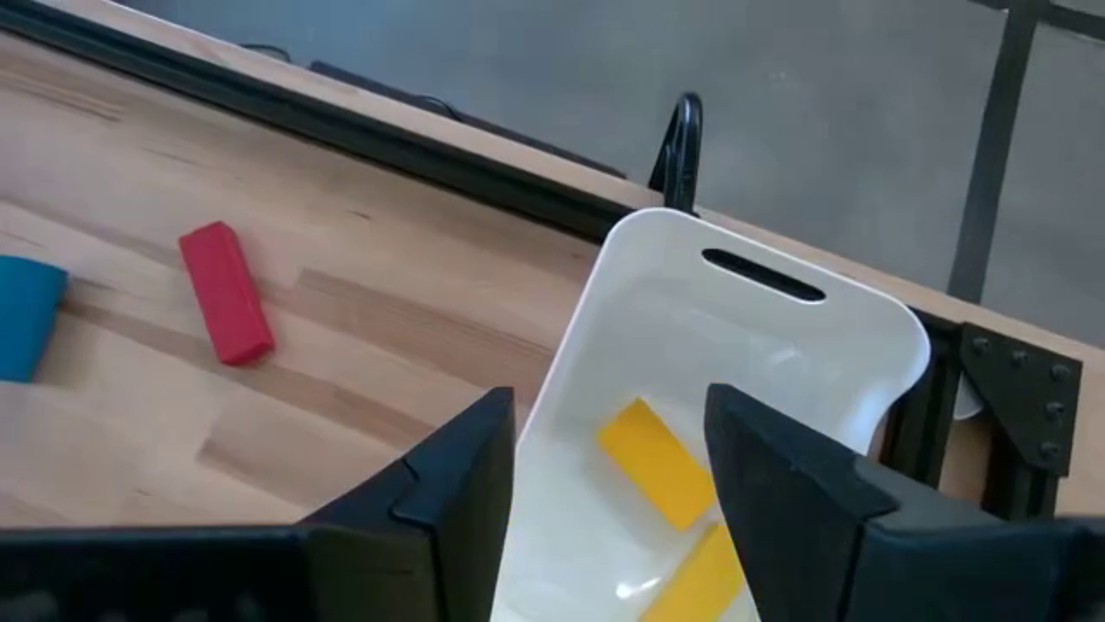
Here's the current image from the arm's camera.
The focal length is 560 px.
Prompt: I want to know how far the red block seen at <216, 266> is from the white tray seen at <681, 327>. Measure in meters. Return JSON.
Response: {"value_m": 0.255}

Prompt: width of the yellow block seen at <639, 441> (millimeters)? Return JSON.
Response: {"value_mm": 30}

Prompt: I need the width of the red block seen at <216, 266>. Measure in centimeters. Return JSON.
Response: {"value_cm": 2.8}

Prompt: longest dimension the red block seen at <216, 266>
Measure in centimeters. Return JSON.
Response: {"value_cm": 8.1}

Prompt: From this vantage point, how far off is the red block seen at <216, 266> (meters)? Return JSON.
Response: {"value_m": 0.299}

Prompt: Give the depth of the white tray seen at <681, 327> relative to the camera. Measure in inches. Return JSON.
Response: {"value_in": 12.2}

